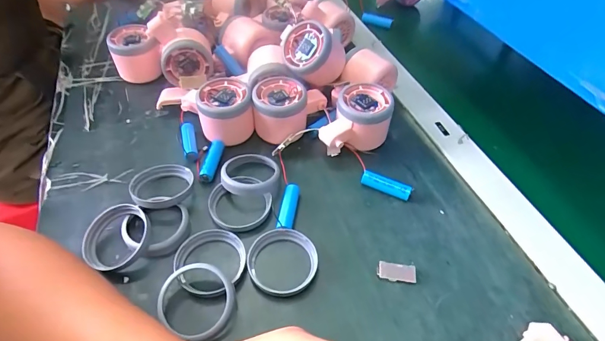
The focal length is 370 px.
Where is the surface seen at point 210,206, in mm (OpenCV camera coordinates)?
(-87, 34, 351)

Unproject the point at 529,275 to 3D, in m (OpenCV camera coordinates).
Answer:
(0.193, 0.090, 0.316)

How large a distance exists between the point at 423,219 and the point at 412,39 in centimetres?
45.3

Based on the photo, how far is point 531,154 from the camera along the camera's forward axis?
654mm

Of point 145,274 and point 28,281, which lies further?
point 145,274

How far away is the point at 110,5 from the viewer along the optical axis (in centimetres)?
63.0

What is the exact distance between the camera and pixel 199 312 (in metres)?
0.298

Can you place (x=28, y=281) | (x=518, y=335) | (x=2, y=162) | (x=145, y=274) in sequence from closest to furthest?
(x=28, y=281) < (x=518, y=335) < (x=145, y=274) < (x=2, y=162)

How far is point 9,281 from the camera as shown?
0.236 metres

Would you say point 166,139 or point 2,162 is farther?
point 2,162

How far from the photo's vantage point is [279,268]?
1.081 feet

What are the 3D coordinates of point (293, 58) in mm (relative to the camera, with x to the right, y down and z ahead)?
(-9, -123, 409)

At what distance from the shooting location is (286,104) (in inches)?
15.01

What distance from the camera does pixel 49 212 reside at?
13.81 inches

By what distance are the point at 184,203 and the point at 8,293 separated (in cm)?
14.5

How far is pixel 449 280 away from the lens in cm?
31.3

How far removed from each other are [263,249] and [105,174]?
0.182 metres

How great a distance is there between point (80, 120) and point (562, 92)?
69.6 centimetres

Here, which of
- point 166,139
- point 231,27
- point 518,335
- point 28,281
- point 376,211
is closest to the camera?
point 28,281

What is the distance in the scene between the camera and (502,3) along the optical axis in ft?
1.249

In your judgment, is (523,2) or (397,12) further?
(397,12)

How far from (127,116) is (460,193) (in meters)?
0.382

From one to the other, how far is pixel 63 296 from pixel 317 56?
305 millimetres
